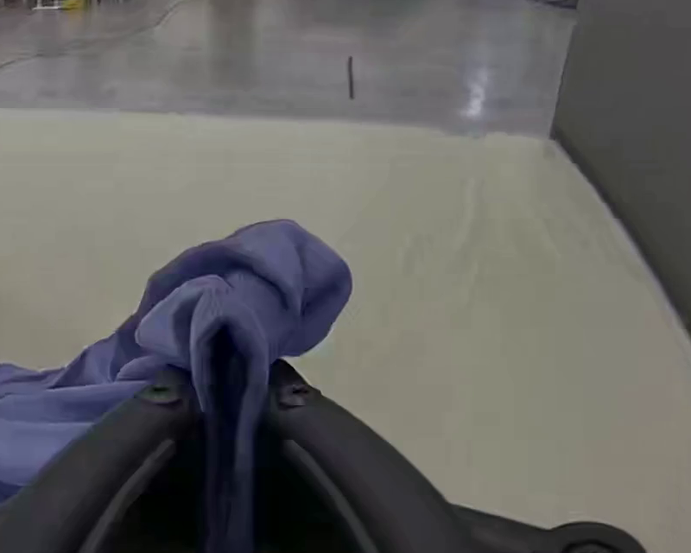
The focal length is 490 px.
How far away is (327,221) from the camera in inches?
33.36

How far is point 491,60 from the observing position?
337.1cm

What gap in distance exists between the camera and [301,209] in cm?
86.4

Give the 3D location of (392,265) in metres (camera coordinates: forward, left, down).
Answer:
(0.779, -0.074, -0.015)

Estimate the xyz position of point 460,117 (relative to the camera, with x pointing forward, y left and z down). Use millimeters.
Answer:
(2468, -629, -793)

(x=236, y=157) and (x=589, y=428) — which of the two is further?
(x=236, y=157)

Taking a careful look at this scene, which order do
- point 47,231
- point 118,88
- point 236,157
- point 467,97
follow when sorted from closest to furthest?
point 47,231, point 236,157, point 118,88, point 467,97

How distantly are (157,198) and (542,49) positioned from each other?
13.162 feet

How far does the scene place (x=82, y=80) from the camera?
2416 mm

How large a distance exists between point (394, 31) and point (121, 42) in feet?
7.253

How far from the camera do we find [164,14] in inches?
144.20

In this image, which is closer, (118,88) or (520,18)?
(118,88)

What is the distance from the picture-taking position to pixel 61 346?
57.4 centimetres

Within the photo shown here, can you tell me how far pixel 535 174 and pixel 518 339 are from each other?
486 millimetres

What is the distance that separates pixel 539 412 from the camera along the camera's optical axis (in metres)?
0.607

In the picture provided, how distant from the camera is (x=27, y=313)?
59.9 cm

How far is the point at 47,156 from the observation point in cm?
89.2

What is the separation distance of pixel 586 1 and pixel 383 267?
0.772m

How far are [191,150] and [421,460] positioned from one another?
2.484 feet

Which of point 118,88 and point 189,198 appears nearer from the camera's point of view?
point 189,198

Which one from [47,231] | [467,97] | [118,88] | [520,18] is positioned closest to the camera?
[47,231]

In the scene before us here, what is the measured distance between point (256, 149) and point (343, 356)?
55.1 centimetres

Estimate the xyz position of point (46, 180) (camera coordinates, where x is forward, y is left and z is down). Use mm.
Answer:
(835, 590, -174)
